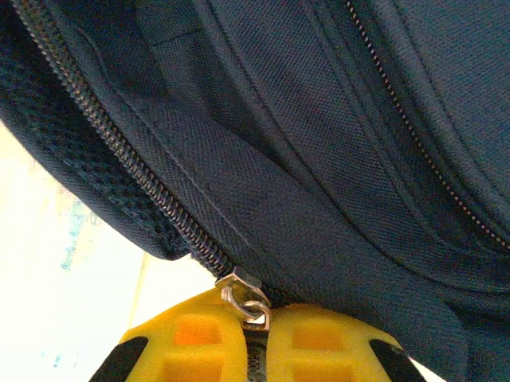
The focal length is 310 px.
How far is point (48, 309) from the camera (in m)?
0.18
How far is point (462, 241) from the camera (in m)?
0.10
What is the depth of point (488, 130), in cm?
8.3
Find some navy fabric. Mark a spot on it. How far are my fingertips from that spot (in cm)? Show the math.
Where the fingertips would meet: pixel (257, 302), depth ≈ 9.4 cm
Navy fabric: pixel (273, 76), depth ≈ 9.0 cm
Forward = object depth - fingertip depth = 9.0 - 9.4 = -0.4 cm
Right of the fingertips ≈ 0.4 cm
Down from the fingertips ≈ -6.7 cm
Distance = sqrt(forward^2 + right^2 + down^2) = sqrt((-0.4)^2 + 0.4^2 + (-6.7)^2) = 6.7 cm
